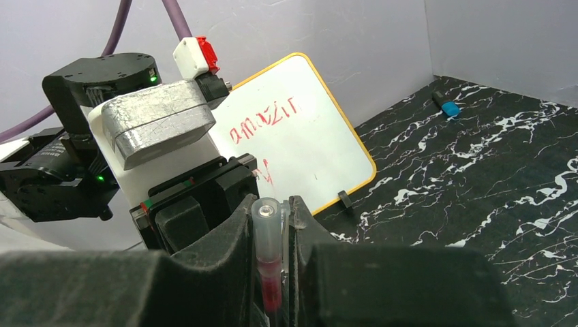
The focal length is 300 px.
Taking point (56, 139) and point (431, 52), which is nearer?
point (56, 139)

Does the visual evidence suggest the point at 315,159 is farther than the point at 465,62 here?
No

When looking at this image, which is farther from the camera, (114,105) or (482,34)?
(482,34)

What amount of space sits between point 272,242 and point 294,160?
414 millimetres

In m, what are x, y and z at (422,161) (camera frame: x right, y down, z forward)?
(0.255, -0.010, 0.563)

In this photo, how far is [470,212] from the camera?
444 mm

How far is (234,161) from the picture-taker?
18.5 cm

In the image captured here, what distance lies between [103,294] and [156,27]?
597mm

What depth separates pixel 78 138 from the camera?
207 mm

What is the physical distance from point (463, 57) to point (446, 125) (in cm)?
20.1

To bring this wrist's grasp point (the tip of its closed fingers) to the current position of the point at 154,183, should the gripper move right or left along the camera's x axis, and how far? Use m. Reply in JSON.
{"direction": "left", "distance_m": 0.066}

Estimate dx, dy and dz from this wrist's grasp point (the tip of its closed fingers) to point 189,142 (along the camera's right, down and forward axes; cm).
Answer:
(-4.5, -3.1, 0.9)

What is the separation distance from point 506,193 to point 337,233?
0.265 meters

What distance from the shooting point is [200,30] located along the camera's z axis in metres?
0.550

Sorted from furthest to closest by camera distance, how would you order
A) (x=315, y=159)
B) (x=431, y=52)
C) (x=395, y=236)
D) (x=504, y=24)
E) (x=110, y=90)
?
(x=431, y=52) → (x=504, y=24) → (x=315, y=159) → (x=395, y=236) → (x=110, y=90)

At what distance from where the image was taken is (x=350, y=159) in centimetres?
52.8

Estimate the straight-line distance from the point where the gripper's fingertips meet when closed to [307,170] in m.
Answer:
0.383

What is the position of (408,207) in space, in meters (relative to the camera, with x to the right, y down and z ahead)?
(0.199, 0.068, 0.493)

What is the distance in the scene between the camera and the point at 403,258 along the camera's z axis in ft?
0.110

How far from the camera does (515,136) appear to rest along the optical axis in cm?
52.4

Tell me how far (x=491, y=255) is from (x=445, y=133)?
28.5 centimetres

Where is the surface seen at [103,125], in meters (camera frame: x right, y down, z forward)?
(-0.082, -0.018, 0.129)

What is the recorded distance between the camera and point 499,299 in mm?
31

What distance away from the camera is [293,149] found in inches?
21.01

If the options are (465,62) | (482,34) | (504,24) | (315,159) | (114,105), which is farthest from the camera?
(465,62)

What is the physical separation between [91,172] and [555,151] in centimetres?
63.0

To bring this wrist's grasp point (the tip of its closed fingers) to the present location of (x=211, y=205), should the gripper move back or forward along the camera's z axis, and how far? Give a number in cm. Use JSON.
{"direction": "forward", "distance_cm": 2.5}
